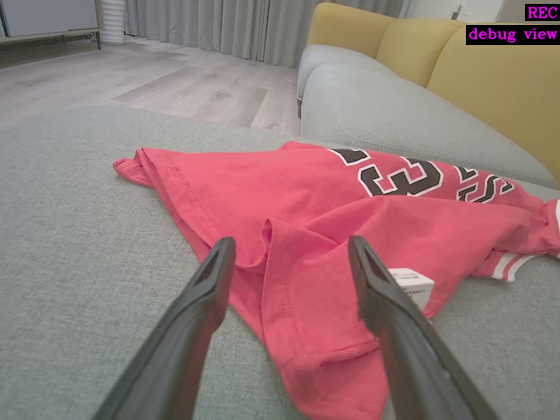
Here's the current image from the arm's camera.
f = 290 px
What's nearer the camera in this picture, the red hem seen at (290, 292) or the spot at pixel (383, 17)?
The red hem seen at (290, 292) is closer to the camera.
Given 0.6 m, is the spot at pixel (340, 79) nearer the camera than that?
No.
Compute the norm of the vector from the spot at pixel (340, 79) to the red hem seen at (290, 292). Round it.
That's roughly 1.04 m.
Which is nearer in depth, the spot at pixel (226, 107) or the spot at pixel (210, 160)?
The spot at pixel (210, 160) is closer.
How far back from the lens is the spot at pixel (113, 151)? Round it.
Approximately 0.28 m.
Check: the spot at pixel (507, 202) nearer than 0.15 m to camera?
No.
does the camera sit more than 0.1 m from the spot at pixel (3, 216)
Yes.
